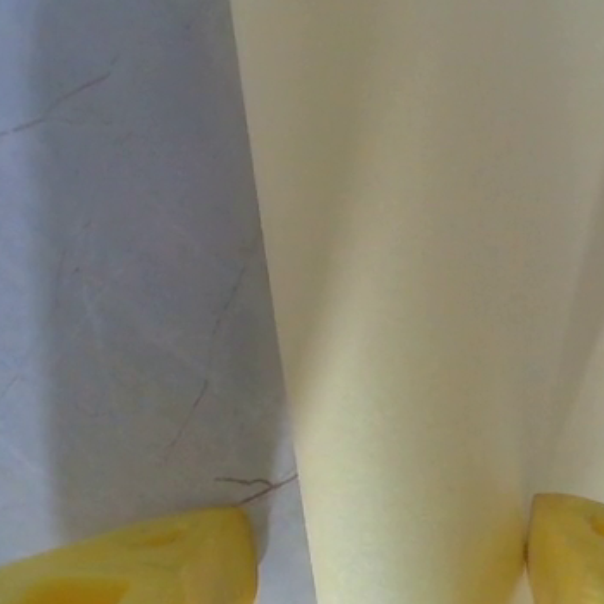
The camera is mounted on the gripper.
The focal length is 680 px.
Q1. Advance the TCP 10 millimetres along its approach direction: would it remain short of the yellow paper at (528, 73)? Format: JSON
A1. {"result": true}

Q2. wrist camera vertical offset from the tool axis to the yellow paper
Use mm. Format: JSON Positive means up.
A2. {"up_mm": 58}

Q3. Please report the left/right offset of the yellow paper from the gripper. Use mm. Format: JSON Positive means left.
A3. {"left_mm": -19}

